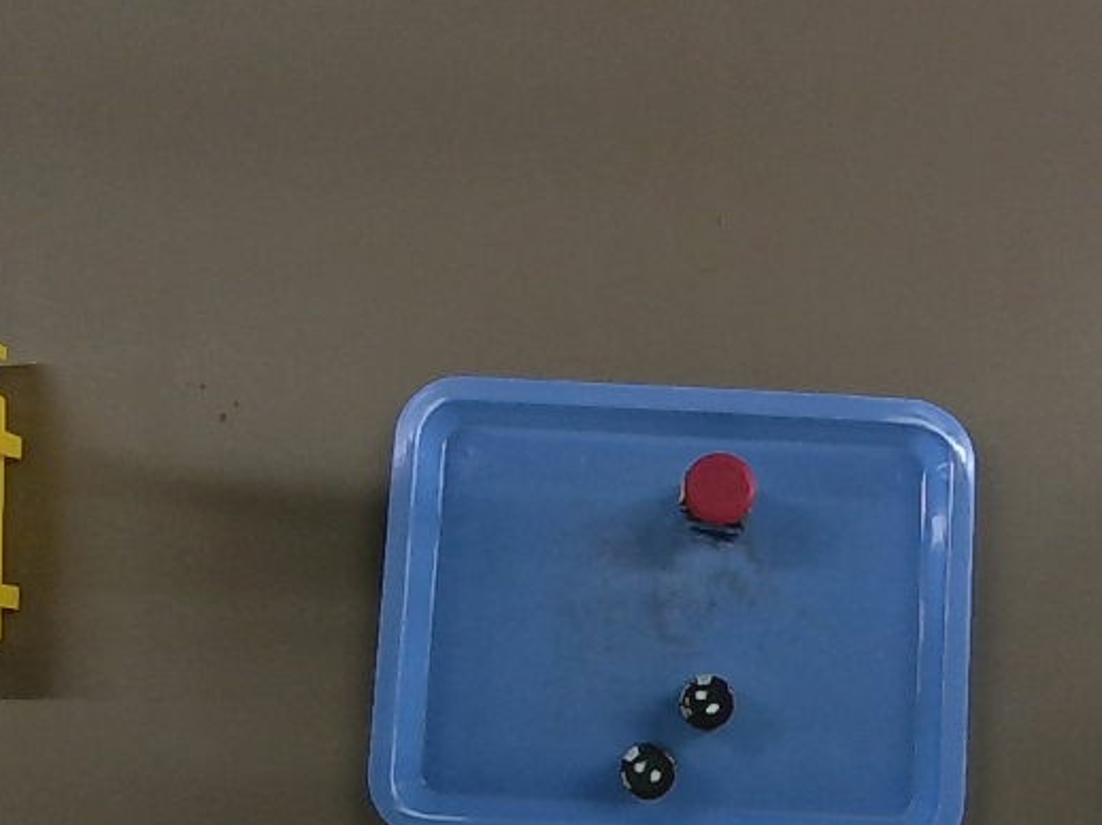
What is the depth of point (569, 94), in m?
0.888
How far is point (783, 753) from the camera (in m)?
0.843
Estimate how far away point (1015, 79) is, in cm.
89.0
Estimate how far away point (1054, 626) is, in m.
0.850
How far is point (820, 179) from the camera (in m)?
0.883
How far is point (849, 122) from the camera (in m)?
0.886
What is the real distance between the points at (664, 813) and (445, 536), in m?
0.204
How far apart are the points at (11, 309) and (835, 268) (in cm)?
49.5
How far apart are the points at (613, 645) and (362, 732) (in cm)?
15.3
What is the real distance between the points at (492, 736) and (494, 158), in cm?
34.9
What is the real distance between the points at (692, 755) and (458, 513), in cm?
19.7
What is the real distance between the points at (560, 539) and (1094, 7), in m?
0.459
